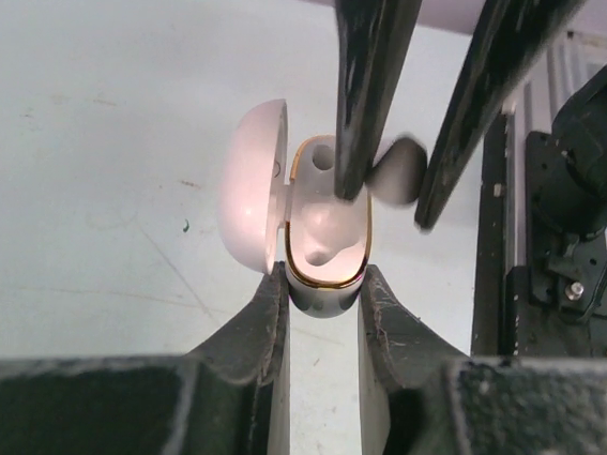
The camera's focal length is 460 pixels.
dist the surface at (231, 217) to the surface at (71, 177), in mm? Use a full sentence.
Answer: distance from the surface at (231, 217) to the surface at (71, 177) is roughly 377 mm
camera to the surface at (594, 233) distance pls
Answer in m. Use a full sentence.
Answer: The estimated depth of the surface at (594, 233) from the camera is 0.379 m.
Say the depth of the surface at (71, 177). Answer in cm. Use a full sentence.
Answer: The depth of the surface at (71, 177) is 43.0 cm.
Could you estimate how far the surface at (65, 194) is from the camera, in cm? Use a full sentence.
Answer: Along the camera's viewing axis, the surface at (65, 194) is 42.1 cm out.
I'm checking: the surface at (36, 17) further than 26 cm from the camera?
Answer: Yes.
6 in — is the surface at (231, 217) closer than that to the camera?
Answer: Yes.
